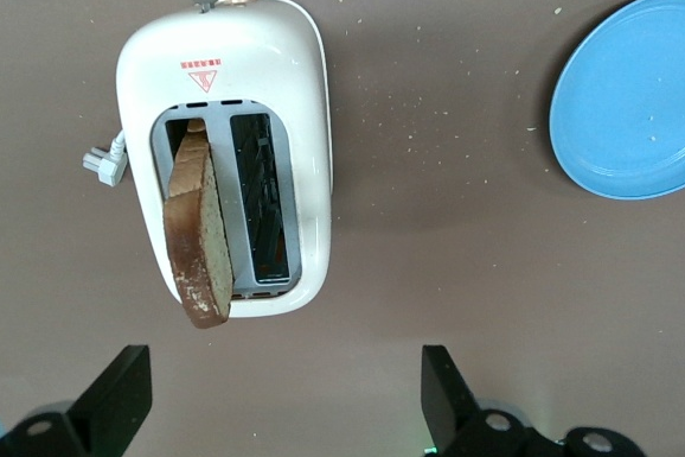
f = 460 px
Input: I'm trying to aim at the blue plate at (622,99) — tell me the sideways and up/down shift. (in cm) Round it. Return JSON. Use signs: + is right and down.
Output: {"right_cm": 30, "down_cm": -12}
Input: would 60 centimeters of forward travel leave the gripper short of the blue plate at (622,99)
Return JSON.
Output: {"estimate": false}
